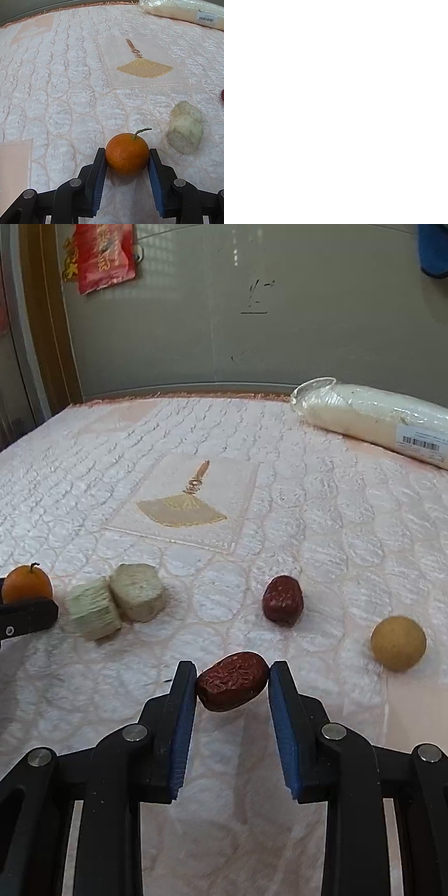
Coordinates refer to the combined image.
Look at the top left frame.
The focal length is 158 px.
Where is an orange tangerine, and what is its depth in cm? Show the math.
Position in the image: (127, 154)
Edges: (105, 149), (149, 152)
Apparent size = √((149 - 105)² + (152 - 149)²) = 44 px
True size ≈ 3.1 cm
Depth = focal length · true size / apparent size = 158 · 3.1 / 44 = 11.1 cm
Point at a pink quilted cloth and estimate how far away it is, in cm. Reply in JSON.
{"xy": [52, 82], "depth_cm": 18.3}
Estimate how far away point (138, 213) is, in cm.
10.7
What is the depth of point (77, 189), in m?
0.07
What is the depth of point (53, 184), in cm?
11.4
